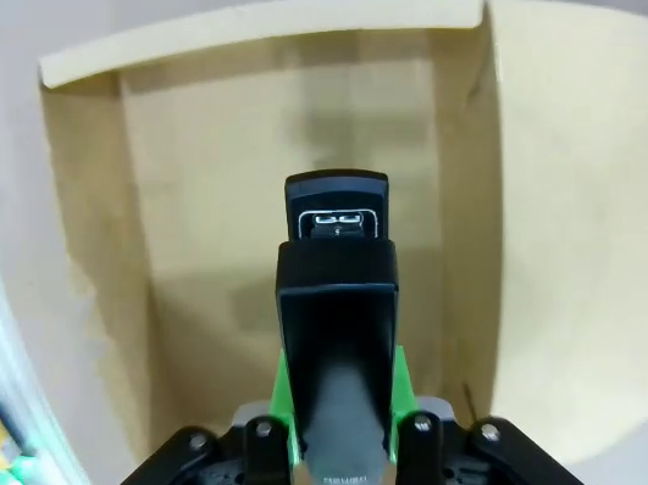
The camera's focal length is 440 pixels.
From the camera, how far is the stapler at (x=337, y=302)? Tell me briefly. Answer: 10.2cm.
If I drew a straight line from the stapler at (x=337, y=302) to the box at (x=216, y=193), how long would it be? Tell me briefly. Answer: My estimate is 16.3cm.
If I'm looking through this camera, how far away is the box at (x=216, y=193)? Tell me briefly. Answer: Roughly 24.6cm.
